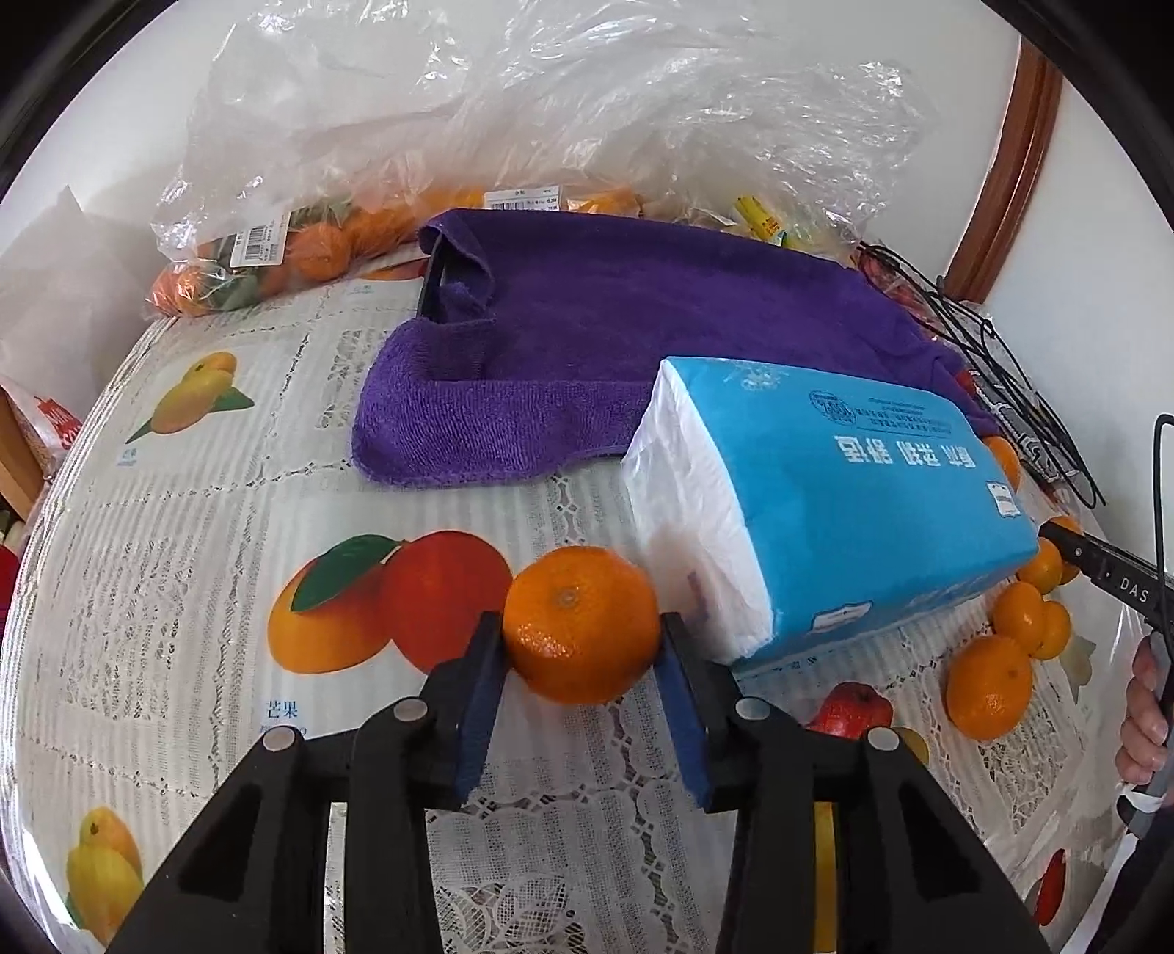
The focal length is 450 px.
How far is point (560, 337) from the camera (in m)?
0.214
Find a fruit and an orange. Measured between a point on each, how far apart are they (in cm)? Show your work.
Fruit: at (853, 707), depth ≈ 10.5 cm
Orange: at (580, 624), depth ≈ 9.8 cm
Offset in the image plane ≈ 8.6 cm
Depth offset = 10.5 − 9.8 = 0.7 cm
Distance = √(offset in the image plane² + depth offset²) = √(8.6² + 0.7²) = 8.6 cm
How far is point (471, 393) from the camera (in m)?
0.132
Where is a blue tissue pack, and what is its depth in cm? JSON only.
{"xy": [805, 508], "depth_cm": 9.3}
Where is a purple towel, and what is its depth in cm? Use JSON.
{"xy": [532, 369], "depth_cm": 19.5}
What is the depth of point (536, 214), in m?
0.254
